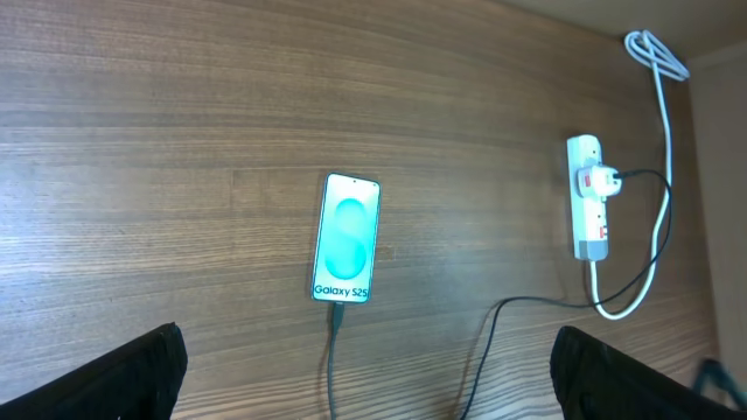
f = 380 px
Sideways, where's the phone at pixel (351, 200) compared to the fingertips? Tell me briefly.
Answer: Laterally, the phone at pixel (351, 200) lies away from the gripper tips by 1.0 in left.
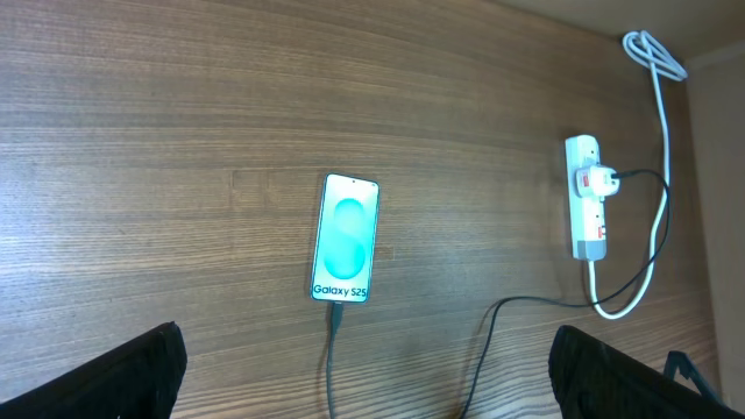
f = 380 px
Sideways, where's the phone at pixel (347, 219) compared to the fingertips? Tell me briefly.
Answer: Laterally, the phone at pixel (347, 219) lies away from the gripper tips by 1.2 in left.
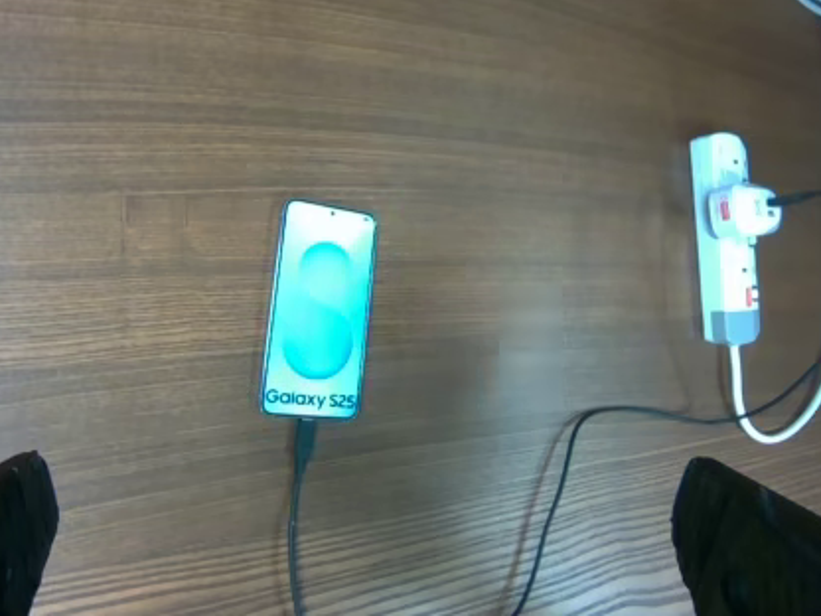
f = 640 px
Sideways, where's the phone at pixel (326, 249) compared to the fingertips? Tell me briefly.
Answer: Laterally, the phone at pixel (326, 249) lies away from the gripper tips by 1.3 in left.
